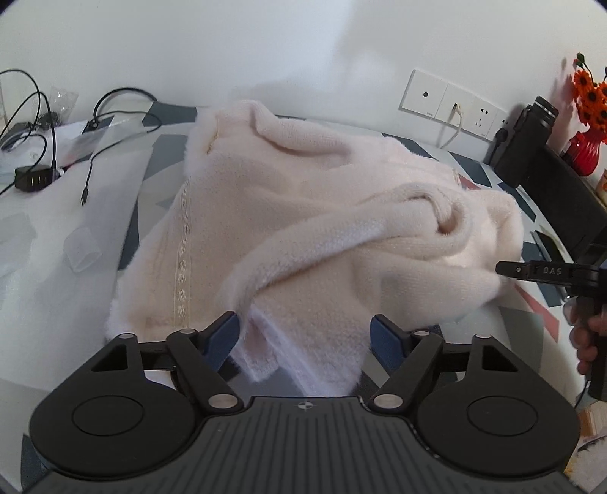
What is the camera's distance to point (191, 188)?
9.28 inches

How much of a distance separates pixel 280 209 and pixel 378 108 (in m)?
0.397

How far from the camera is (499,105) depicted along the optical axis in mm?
488

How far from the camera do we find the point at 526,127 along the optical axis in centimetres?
45.9

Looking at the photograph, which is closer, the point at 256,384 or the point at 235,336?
the point at 235,336

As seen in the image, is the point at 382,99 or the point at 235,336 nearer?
the point at 235,336

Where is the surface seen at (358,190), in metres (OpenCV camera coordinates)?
(0.056, -0.062, 0.282)

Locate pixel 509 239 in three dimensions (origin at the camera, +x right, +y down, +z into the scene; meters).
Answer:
(0.297, -0.016, 0.329)

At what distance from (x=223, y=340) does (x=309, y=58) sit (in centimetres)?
48.7

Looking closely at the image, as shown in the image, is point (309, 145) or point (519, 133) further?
point (519, 133)

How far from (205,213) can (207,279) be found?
0.196ft

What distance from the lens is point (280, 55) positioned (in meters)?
0.408

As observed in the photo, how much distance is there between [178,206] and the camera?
0.228 meters

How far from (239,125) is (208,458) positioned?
394 millimetres

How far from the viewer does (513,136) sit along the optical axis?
50.4 cm

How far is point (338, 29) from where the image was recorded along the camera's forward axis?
0.378 metres

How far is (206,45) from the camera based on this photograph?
37.2 centimetres

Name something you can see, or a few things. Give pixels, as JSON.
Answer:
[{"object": "fluffy pale pink sweater", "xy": [304, 228]}, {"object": "hub", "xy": [34, 179]}]
